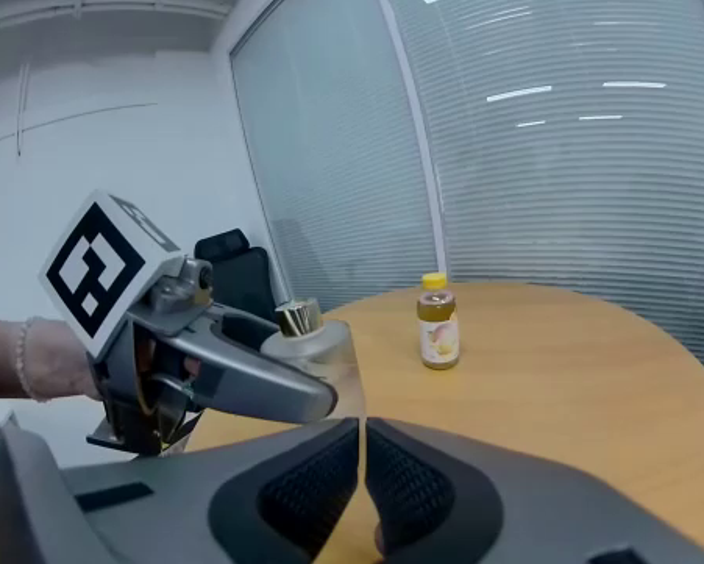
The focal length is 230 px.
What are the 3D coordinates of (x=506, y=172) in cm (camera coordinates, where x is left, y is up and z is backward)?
(-47.4, 34.8, -62.3)

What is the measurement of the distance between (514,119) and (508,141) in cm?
7.0

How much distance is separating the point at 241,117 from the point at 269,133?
343 millimetres

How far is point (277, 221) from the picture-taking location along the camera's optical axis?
1.406 meters

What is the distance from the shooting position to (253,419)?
36.2cm

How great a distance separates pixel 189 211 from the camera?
132.9cm

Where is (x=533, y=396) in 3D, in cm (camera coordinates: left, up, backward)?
(-27.0, -16.6, -27.2)

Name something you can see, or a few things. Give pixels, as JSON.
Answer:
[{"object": "thin slit", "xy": [361, 475]}]

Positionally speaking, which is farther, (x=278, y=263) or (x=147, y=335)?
(x=278, y=263)

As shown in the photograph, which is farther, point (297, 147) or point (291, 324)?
point (297, 147)

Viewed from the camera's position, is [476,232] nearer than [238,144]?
Yes

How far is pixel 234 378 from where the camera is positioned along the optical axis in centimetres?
11.2

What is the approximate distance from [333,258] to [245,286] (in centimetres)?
63.5

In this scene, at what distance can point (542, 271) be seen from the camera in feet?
2.091

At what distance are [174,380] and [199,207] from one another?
1632mm

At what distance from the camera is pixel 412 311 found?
0.659m

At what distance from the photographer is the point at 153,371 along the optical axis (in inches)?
4.58

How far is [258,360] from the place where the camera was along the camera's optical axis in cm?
12.2
